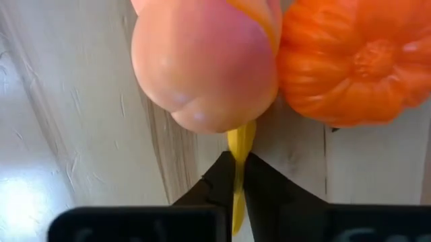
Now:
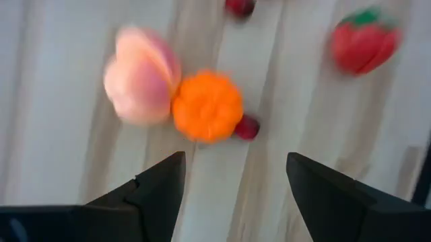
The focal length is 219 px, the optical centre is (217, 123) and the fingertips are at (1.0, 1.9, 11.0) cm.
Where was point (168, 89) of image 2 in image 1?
[269, 37]
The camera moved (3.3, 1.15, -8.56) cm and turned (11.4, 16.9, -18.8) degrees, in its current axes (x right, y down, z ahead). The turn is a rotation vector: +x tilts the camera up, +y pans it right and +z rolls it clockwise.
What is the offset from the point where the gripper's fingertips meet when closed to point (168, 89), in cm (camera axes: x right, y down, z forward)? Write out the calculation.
Same point in image 1: (269, 37)
Lens distortion: small
With the camera's turn undone = (269, 37) rotated by (-11.4, -16.9, 18.8) degrees = (219, 95)
Disparity in x = 219 - 168 = 51 px
Pixels from centre = 219 - 217 = 2 px
Depth = (focal length × move right - pixels from centre × move ahead) / disparity = (219 × 3.3 - 2 × (-8.56)) / 51 = (722.7 - (-17.12)) / 51 = 739.82 / 51 = 14.5 cm
Right of the camera = (x - centre x) × depth / focal length = (168 - 217) × 14.5 / 219 = -3.2 cm
Down from the camera = (y - centre y) × depth / focal length = (89 - 123) × 14.5 / 219 = -2.3 cm
Offset = (right, down, depth) - fingertips = (-3.2, -2.3, 14.5) - (1.0, 1.9, 11.0) = (-4.2, -4.2, 3.5) cm
Between the fingers? no
